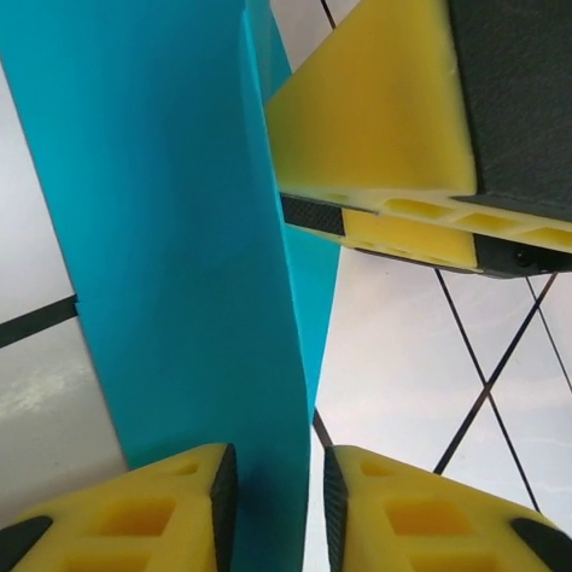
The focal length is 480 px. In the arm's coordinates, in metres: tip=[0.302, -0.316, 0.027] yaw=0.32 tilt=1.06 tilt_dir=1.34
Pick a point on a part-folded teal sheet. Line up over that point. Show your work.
Part-folded teal sheet: at (136, 95)
Where the gripper would land: (280, 466)
Gap right in the picture ≈ -0.040 m
Gap up in the picture ≈ 0.068 m
Picture right, in the arm's axes = (cos(yaw), sin(yaw)) = (cos(0.32), sin(0.32)) = (0.949, 0.315)
Picture up, in the arm's axes = (-sin(yaw), cos(yaw)) = (-0.315, 0.949)
Move = gap right · picture right + gap up · picture up = -0.040 · (0.949, 0.315) + 0.068 · (-0.315, 0.949) = (-0.059, 0.052) m
New position = tip + move = (0.302, -0.316) + (-0.059, 0.052) = (0.243, -0.264) m
Length of the move = √((-0.059)² + 0.052²) = 0.079 m
Lined up to begin with (within 0.02 m)? 0.079 ≥ 0.02, so no
